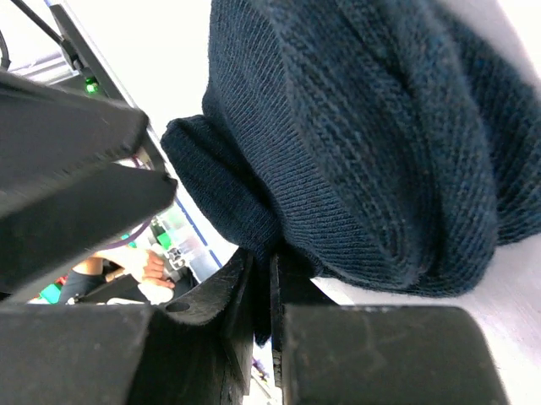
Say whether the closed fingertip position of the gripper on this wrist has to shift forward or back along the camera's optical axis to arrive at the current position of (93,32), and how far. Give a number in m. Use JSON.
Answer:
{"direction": "forward", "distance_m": 0.120}

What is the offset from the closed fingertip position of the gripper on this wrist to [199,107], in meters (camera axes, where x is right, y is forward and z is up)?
(-0.032, 0.011, 0.064)

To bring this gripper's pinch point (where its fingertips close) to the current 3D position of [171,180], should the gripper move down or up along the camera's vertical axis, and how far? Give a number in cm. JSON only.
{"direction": "up", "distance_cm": 2.7}

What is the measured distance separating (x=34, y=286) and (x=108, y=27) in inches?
7.13

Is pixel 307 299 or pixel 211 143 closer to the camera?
pixel 307 299

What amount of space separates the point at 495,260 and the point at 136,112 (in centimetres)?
9.3

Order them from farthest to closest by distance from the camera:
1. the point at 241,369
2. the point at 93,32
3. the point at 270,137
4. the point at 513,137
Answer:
the point at 93,32 → the point at 270,137 → the point at 241,369 → the point at 513,137

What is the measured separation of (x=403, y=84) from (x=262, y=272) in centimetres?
7.6

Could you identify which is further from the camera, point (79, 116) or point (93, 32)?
point (93, 32)

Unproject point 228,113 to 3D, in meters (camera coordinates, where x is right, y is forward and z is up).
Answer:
(-0.015, 0.104, 0.028)

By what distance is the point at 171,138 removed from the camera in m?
0.128

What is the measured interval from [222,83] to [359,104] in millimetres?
51

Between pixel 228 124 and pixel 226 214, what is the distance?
1.37 inches

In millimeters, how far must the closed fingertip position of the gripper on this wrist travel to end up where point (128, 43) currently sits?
157

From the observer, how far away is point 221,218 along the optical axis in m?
0.128

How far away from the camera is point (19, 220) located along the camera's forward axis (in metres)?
0.126

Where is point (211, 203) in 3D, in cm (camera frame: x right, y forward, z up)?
(-2.5, 12.7, -0.1)

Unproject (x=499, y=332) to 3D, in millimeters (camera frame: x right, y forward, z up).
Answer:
(50, 74, -30)

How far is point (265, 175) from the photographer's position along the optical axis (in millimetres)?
103

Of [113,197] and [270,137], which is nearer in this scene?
[270,137]

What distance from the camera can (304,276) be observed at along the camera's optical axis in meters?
0.095

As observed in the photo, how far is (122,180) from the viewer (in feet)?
0.444

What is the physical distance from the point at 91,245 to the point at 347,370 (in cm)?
12.4

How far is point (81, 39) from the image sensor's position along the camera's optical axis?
0.320 metres

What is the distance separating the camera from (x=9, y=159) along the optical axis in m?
0.080

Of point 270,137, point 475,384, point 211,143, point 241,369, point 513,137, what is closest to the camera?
point 475,384

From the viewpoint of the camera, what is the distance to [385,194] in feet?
0.218
